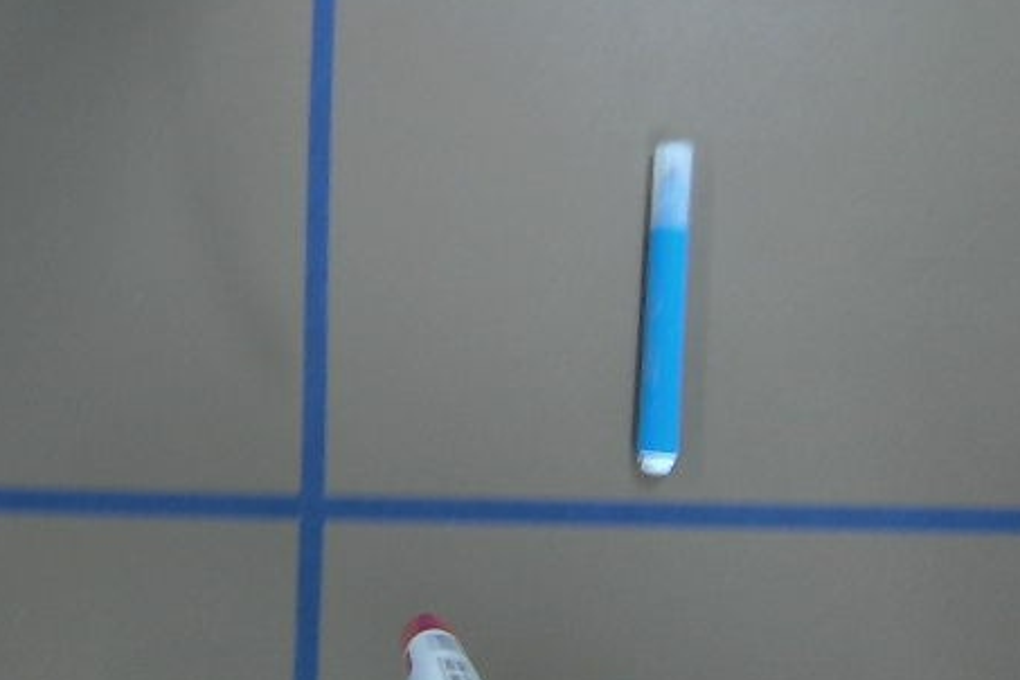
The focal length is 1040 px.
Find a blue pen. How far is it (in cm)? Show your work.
Pixel: (665, 280)
Opposite edges: (657, 476), (671, 143)
Size in pixels = √((671 - 657)² + (476 - 143)²) = 333 px
Physical size ≈ 14.0 cm
Distance = focal length × physical size / size in pixels = 1040 × 14.0 / 333 = 43.7 cm
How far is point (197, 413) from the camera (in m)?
0.432
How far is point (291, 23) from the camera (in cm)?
47.6
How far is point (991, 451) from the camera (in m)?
0.430
